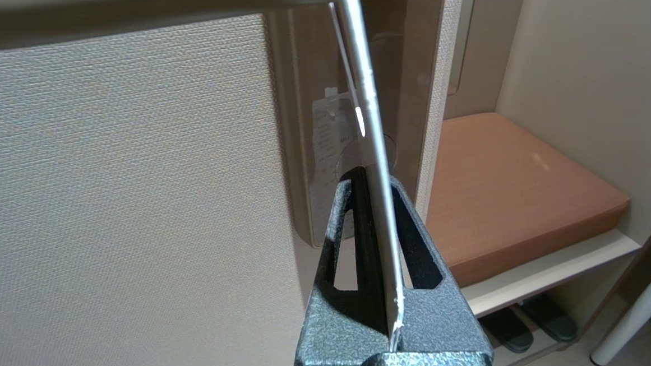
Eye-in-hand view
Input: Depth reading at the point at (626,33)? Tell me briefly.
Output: I'd say 0.672 m.
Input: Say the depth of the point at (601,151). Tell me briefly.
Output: Looks like 0.766 m.
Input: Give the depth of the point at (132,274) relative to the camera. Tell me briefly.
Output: 0.203 m or so.
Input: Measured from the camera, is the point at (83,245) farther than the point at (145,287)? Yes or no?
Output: no
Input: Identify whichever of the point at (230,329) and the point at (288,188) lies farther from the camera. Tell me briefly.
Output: It would be the point at (230,329).
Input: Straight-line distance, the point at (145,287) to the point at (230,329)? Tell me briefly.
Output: It's about 0.075 m.
